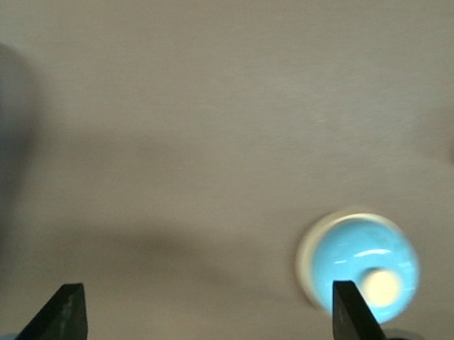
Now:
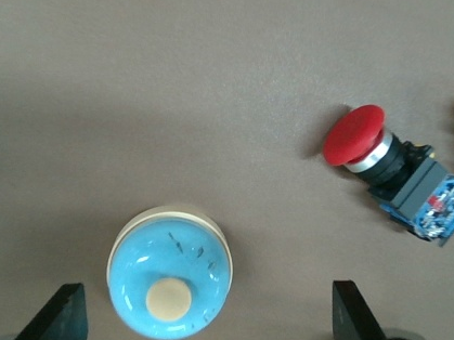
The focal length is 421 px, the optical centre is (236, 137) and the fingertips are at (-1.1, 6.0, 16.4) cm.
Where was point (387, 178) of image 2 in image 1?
out of view
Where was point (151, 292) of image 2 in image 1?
[366, 282]
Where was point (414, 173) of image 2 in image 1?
out of view
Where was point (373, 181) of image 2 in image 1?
out of view
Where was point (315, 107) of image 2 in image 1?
out of view
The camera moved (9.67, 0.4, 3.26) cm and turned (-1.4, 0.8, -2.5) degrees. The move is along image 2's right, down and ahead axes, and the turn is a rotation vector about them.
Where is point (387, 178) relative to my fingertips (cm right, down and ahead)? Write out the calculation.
In image 1: out of view, so can't triangulate
Estimated depth ~ 20.9 cm
Right of the camera = (x - centre x) * depth / focal length = (387 - 236) * 20.9 / 421 = 7.5 cm
Down from the camera = (y - centre y) * depth / focal length = (178 - 137) * 20.9 / 421 = 2.0 cm
From the fingertips = (right, down, depth) - fingertips = (7.5, 2.0, 20.9) - (-1.1, 6.0, 16.4) = (8.6, -4.0, 4.5) cm
Between the fingers? no
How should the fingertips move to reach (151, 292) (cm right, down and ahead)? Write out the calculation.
In image 1: (366, 282)
Lens distortion: small
With the camera's turn undone = (366, 282) rotated by (1.4, -0.8, 2.5) degrees = (352, 275)
Parallax in x = 352 - 151 = 201 px
Pixels from centre = 352 - 236 = 116 px
Depth = (focal length * move right - pixels from centre * move ahead) / parallax = (421 * 9.67 - 116 * 3.26) / 201 = (4071.07 - 378.16) / 201 = 3692.91 / 201 = 18.4 cm
Right of the camera ~ -3.8 cm
Down from the camera ~ 6.9 cm
From the fingertips = (right, down, depth) - fingertips = (-3.8, 6.9, 18.4) - (-1.1, 6.0, 16.4) = (-2.7, 0.9, 2.0) cm
Between the fingers? no
